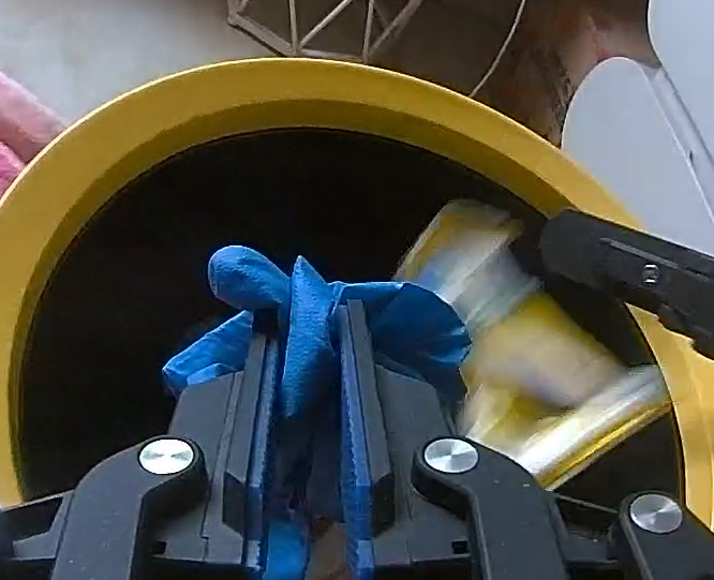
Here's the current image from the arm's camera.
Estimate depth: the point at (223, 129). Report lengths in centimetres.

22 centimetres.

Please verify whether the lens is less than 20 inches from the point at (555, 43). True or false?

False.

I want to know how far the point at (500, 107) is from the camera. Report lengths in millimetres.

1164 millimetres.

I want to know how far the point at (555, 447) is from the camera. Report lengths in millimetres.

187 millimetres.

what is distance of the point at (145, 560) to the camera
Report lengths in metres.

0.07 metres.

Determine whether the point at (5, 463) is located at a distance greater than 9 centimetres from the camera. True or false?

True.

